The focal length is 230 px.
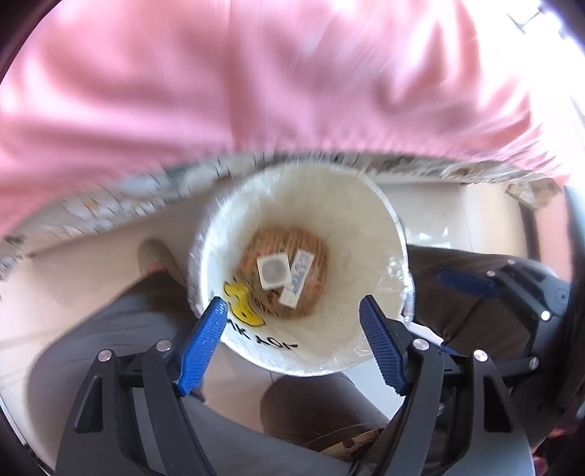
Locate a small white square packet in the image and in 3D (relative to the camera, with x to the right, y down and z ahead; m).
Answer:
[272,270], at (-0.045, 0.055, 0.446)

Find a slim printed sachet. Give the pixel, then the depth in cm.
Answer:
(298, 279), 45.8 cm

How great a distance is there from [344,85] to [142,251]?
0.50 m

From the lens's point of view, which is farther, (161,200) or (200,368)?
(161,200)

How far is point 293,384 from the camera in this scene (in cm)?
41.9

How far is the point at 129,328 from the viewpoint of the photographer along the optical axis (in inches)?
6.15

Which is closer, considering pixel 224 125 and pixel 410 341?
pixel 410 341

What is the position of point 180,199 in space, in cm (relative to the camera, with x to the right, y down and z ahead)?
(-12.9, -4.9, 22.6)

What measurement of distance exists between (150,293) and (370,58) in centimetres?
33.9

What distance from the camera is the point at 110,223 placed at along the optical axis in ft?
0.65

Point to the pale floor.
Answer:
(91, 278)

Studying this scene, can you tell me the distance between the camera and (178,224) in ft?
1.56

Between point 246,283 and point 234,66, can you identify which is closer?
point 234,66

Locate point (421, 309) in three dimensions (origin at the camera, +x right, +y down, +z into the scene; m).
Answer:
(0.209, 0.111, 0.319)

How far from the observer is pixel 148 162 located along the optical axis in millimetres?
105

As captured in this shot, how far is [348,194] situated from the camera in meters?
0.29

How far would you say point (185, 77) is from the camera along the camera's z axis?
0.07 meters

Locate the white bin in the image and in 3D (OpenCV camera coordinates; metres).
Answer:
(365, 226), at (0.099, -0.023, 0.303)

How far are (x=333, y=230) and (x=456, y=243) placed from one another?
0.57 meters

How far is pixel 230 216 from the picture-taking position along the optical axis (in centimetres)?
24.3

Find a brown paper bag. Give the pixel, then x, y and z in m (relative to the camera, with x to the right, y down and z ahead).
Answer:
(314, 249), at (0.043, 0.013, 0.483)

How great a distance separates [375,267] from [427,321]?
5.64 inches
